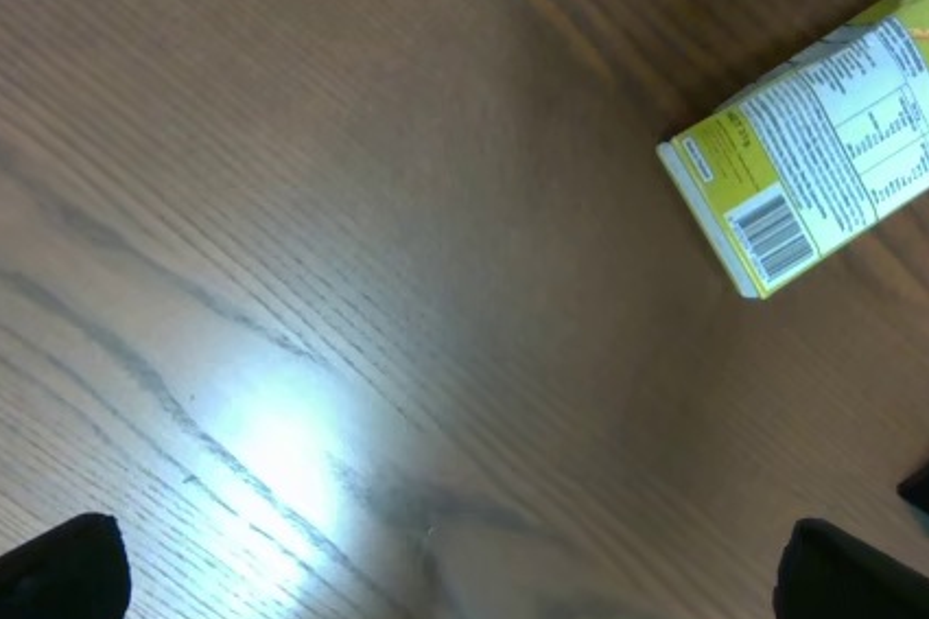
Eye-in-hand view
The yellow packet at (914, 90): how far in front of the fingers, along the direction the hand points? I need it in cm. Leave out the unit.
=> 22.6
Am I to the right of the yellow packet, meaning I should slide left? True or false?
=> false
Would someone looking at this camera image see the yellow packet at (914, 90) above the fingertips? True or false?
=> true
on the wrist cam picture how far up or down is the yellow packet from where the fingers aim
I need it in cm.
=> 2.4 up
